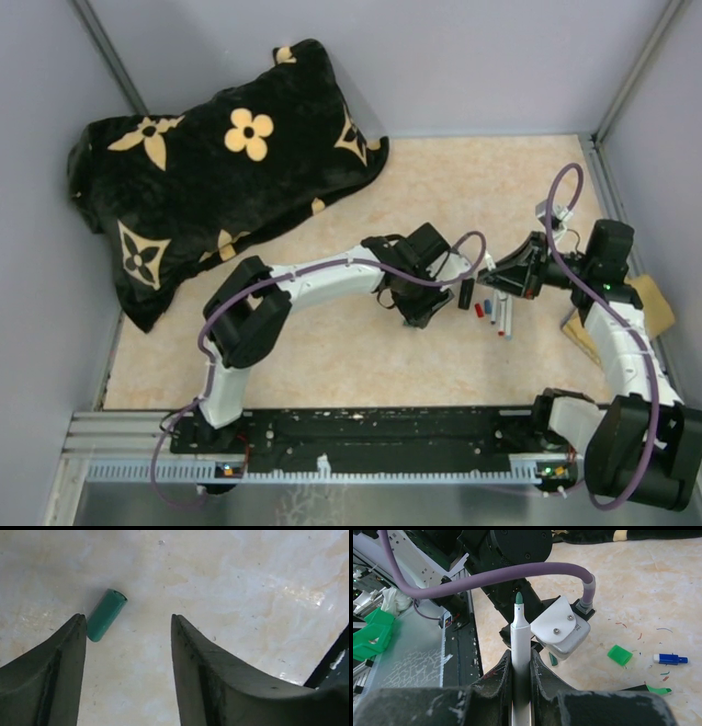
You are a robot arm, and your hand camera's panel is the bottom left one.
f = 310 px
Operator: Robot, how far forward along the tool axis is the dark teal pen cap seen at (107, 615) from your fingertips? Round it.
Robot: Approx. 2 centimeters.
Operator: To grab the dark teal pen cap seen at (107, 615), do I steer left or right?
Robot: I'd say left.
